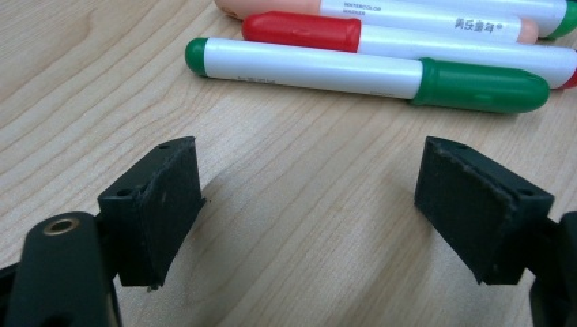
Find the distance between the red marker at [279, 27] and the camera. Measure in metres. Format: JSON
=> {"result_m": 0.117}
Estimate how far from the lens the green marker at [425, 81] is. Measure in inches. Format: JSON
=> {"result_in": 4.2}
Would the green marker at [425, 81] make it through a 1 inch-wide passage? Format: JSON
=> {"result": true}
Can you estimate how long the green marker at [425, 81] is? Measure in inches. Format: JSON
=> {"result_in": 5.2}
